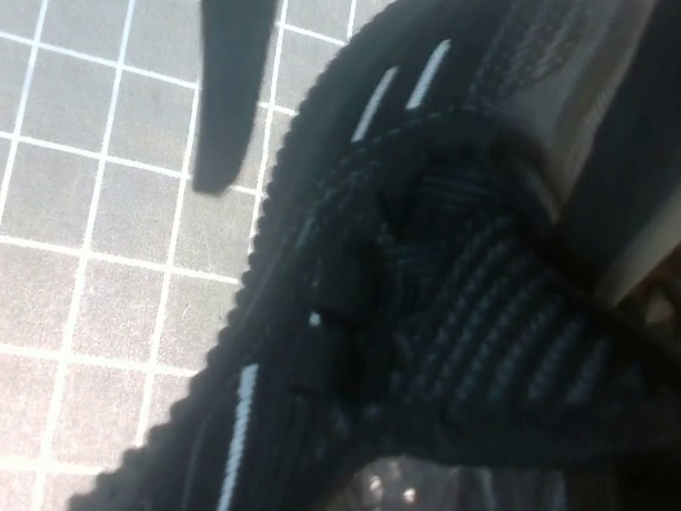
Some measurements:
| depth at point (151, 195) | 382 millimeters |
| 3D dist point (36, 22) to point (151, 195) | 98 millimeters |
| point (27, 391) distance from viewpoint | 346 millimeters |
| point (169, 214) depth from viewpoint | 384 millimeters |
| point (129, 38) distance from viewpoint | 391 millimeters |
| depth at point (90, 271) | 365 millimeters |
